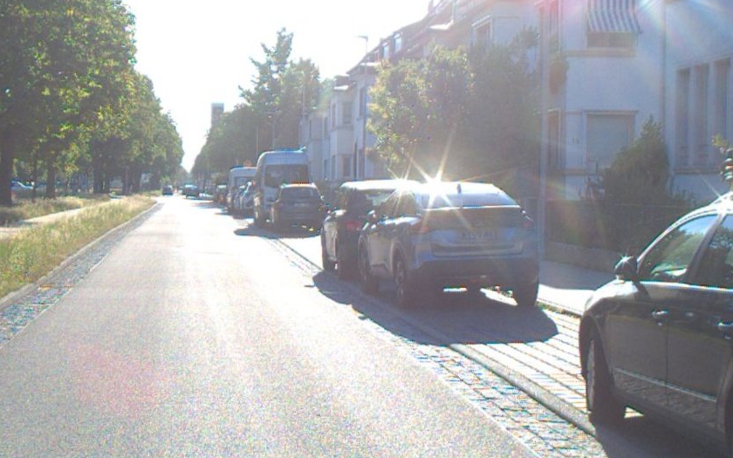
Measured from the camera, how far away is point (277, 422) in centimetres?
910

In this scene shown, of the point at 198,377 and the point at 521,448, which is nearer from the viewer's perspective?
the point at 521,448

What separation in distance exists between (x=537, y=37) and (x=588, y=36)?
2.98 m

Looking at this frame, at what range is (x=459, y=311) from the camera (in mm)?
17670

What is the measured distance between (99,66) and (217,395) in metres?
44.9

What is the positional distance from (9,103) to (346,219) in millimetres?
33592

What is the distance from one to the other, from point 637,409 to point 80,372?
4.58 meters

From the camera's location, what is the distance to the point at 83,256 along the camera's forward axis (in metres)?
29.7

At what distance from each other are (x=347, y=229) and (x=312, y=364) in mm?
11563

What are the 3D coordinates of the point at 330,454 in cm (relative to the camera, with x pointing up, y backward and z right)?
(-124, -816, -21)

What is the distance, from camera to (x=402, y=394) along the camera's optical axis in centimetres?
1054

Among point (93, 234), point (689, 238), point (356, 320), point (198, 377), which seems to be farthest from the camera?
point (93, 234)

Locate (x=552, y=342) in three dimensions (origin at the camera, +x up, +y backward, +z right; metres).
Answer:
(-1.06, -14.14, 1.81)

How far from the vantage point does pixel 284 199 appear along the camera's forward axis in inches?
1743

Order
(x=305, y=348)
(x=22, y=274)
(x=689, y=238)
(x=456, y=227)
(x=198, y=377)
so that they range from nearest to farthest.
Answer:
1. (x=689, y=238)
2. (x=198, y=377)
3. (x=305, y=348)
4. (x=456, y=227)
5. (x=22, y=274)

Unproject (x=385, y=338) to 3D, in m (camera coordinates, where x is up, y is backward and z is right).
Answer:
(-1.06, -14.42, 0.18)

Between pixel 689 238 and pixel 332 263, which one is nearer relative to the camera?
pixel 689 238

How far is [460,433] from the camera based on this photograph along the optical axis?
9089mm

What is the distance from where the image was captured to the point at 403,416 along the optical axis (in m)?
9.52

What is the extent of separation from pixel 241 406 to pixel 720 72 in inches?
678

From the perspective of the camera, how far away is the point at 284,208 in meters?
44.4

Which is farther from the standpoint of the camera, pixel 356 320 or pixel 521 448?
pixel 356 320

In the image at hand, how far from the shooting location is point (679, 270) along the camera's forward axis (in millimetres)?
8330
